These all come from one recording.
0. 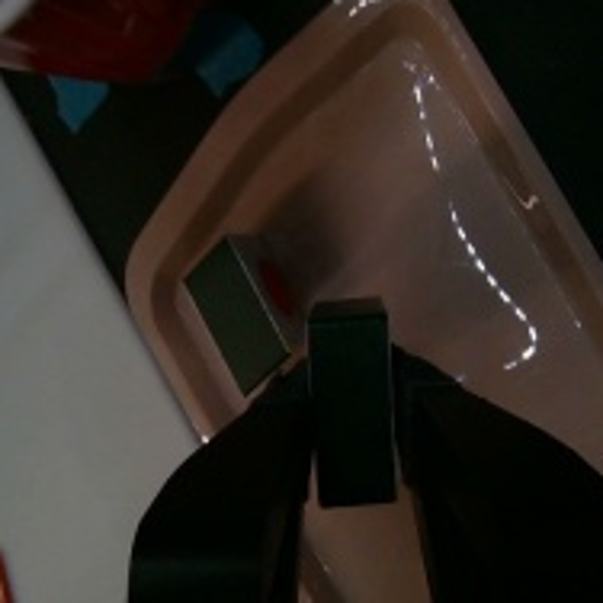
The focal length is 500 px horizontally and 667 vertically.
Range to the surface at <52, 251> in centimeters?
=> 21.7
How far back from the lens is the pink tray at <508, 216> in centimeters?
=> 17.9
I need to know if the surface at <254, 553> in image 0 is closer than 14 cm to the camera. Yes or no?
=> Yes
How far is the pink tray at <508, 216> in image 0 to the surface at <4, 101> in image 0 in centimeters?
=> 20.6
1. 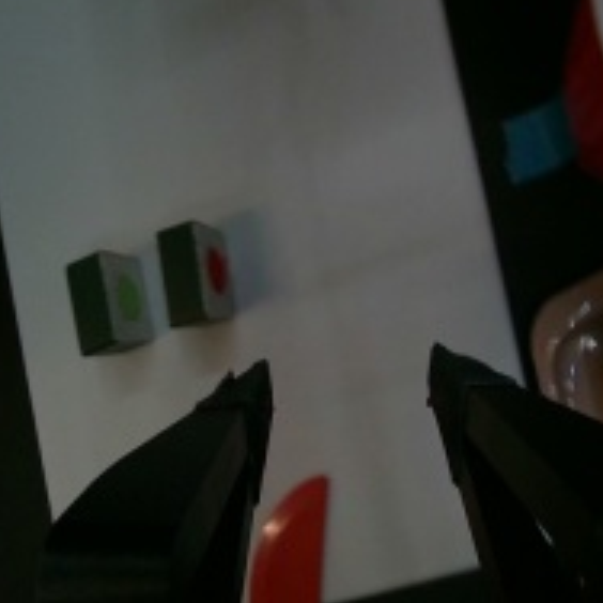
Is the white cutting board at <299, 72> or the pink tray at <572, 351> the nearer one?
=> pink tray
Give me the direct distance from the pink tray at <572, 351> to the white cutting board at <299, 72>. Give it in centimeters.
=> 17.2
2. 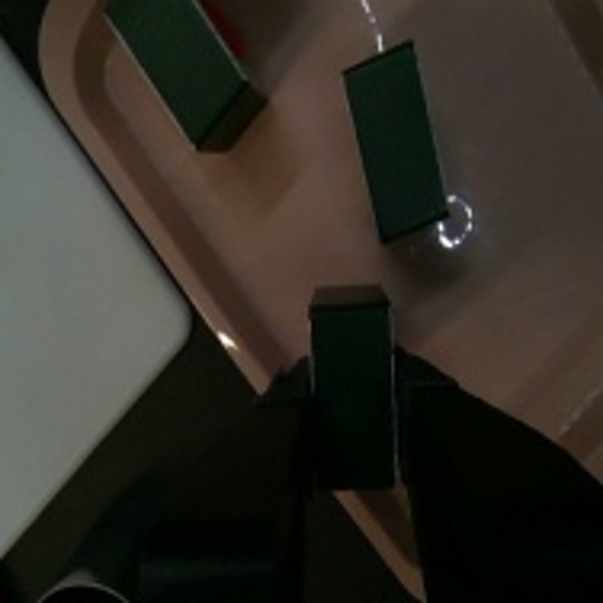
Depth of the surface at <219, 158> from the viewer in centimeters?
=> 17.3
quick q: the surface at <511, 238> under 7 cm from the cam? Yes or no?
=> No
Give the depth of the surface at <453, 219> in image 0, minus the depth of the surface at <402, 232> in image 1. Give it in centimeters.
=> -6.9
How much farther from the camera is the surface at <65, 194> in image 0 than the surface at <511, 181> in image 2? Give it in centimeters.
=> 4.9
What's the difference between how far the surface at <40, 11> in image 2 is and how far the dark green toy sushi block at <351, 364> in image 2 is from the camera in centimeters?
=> 6.4
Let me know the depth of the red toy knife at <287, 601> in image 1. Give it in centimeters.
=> 25.9
